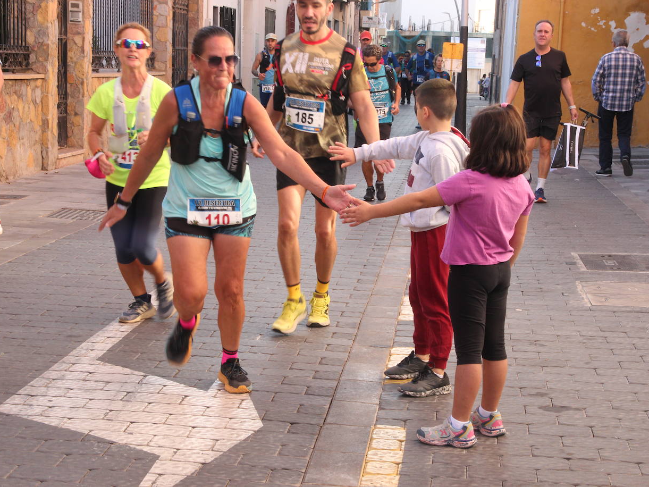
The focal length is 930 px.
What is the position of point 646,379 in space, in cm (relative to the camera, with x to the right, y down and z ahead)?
(171, 72, 493)

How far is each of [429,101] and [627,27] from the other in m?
14.4

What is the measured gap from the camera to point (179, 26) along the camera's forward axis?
64.8 feet

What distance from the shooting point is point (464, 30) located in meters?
19.1

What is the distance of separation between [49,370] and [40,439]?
0.98 m

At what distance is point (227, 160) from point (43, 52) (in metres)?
9.15

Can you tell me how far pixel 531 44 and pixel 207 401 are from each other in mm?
15074

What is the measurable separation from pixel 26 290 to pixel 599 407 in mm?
4033

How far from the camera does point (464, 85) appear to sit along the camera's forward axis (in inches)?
743

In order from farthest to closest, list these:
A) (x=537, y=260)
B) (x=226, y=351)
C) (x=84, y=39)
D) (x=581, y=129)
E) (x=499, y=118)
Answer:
1. (x=84, y=39)
2. (x=581, y=129)
3. (x=537, y=260)
4. (x=226, y=351)
5. (x=499, y=118)

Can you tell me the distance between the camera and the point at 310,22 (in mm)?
5761

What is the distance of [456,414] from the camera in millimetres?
4017

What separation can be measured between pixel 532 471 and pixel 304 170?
1715mm

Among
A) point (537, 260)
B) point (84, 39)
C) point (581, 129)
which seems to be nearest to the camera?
point (537, 260)

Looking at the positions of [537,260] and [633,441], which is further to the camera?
[537,260]

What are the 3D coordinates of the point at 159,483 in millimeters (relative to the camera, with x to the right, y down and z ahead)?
(-647, 937, 3619)

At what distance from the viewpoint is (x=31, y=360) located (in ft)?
16.7

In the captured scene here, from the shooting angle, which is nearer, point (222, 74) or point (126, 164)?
point (222, 74)

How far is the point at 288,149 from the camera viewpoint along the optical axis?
14.8ft

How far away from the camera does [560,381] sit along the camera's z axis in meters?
4.89

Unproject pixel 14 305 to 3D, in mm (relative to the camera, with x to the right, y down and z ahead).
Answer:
(-2061, 415, 6133)

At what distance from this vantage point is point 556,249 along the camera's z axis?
8.50 m

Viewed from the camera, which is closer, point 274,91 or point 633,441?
point 633,441
